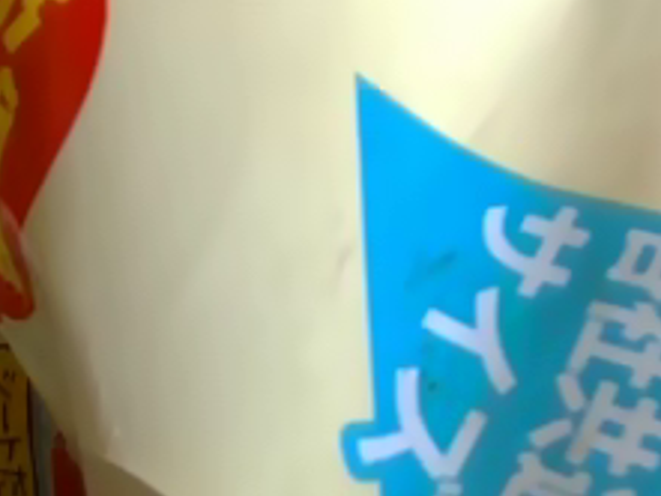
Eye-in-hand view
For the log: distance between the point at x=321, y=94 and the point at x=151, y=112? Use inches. around 0.5 inches
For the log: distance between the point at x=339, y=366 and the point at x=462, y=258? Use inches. around 0.5 inches
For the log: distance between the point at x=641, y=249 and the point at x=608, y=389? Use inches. around 0.5 inches
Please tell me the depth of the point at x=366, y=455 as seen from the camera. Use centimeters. around 7.4 centimeters
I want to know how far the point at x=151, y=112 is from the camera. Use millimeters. around 75 millimeters
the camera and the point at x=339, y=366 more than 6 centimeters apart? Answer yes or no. yes
